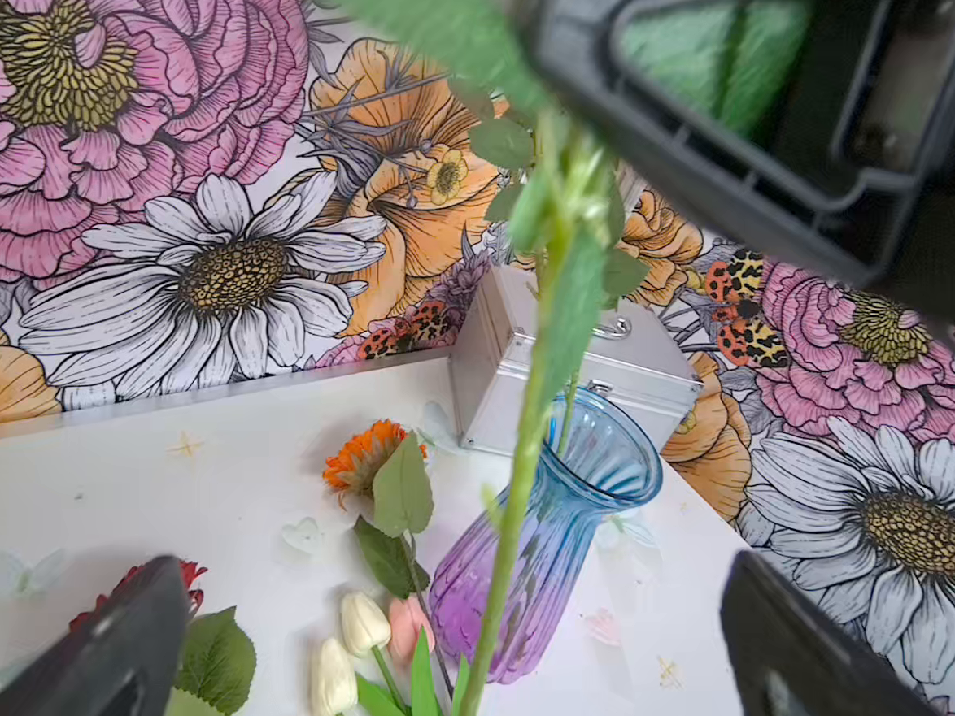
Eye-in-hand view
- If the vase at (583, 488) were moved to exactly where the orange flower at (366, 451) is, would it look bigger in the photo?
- No.
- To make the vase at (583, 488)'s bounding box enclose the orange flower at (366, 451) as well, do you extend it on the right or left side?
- Left.
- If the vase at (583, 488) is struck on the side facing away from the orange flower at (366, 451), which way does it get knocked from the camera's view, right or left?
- Left.
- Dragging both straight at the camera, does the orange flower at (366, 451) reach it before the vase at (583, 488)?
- No.
